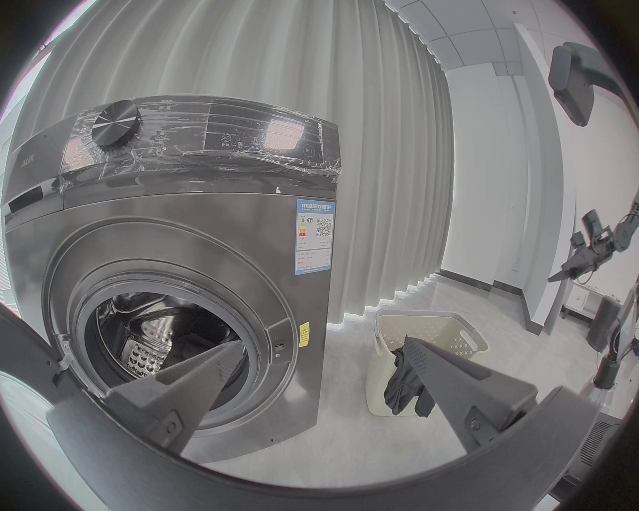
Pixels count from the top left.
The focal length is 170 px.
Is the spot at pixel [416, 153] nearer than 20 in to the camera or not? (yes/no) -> no
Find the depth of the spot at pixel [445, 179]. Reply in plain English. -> The camera sees the spot at pixel [445, 179] at a depth of 1547 mm.
